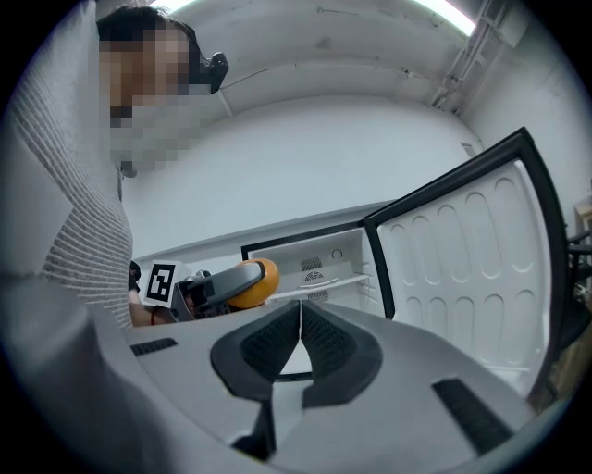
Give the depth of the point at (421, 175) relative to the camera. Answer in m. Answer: 1.089 m.
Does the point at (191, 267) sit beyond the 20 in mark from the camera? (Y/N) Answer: Y.
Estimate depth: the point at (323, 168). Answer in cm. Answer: 117.1 cm.
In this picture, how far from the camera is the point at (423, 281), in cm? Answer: 23.7 cm.
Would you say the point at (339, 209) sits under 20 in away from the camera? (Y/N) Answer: N.
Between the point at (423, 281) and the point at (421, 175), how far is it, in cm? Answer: 147.6 cm.
